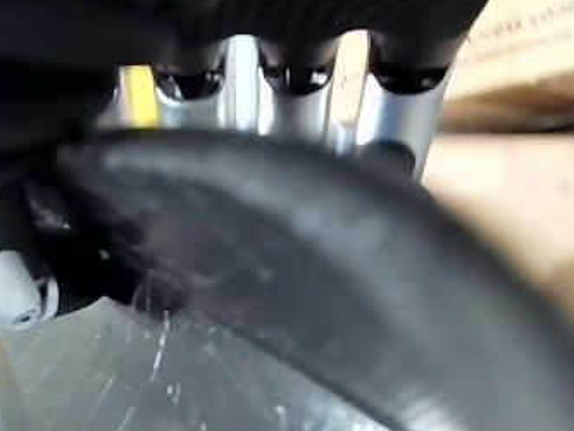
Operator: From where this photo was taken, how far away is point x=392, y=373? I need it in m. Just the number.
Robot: 0.061
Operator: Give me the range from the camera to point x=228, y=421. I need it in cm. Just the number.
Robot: 7.9
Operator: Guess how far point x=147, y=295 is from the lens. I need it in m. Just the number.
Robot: 0.088
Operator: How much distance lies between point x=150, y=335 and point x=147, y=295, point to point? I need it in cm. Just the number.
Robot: 0.9
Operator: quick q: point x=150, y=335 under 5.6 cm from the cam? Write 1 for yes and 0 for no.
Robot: 0
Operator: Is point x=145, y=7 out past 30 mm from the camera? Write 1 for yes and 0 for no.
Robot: 1
